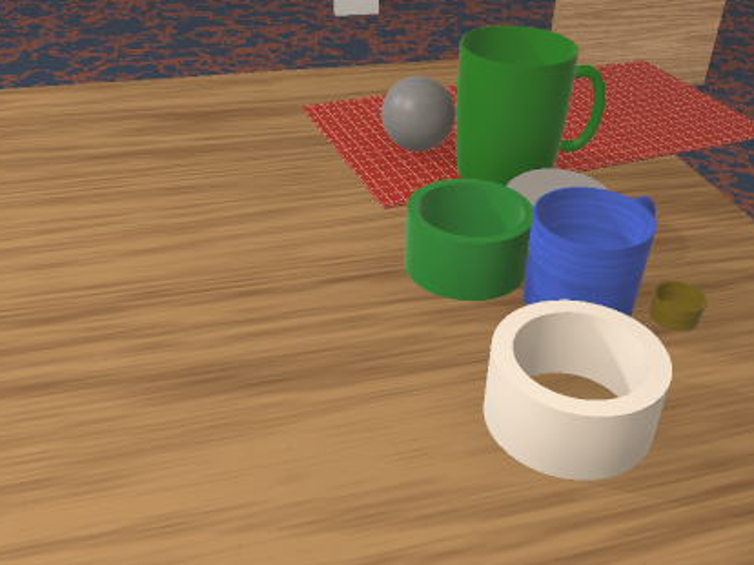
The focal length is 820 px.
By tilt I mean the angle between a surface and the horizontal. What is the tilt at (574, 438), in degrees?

90

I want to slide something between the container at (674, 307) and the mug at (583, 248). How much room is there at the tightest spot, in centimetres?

1

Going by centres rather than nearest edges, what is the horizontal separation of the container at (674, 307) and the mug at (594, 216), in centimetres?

7

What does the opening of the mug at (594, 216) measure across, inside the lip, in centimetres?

8

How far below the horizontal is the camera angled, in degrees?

35

